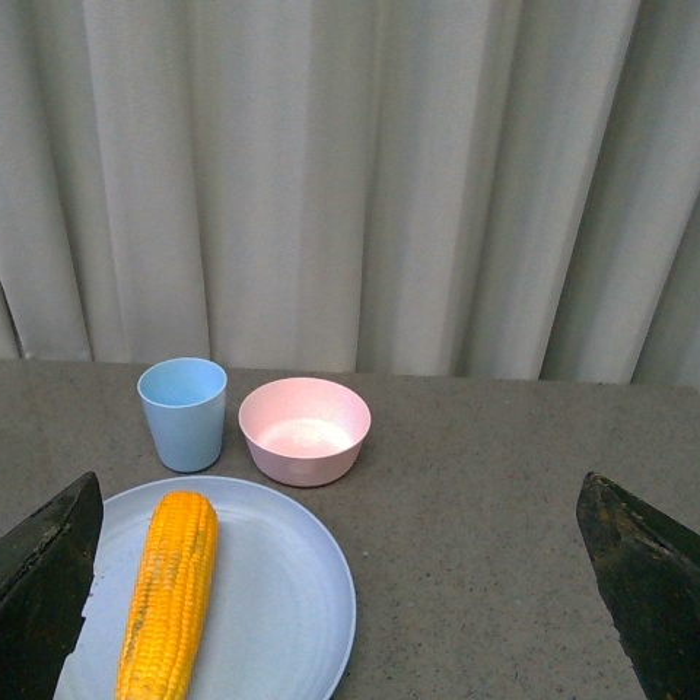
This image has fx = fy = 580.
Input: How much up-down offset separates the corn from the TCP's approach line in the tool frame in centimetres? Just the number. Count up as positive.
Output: -24.0
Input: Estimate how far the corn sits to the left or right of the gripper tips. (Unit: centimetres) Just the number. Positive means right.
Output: -8.0
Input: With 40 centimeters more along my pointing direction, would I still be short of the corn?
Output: nope
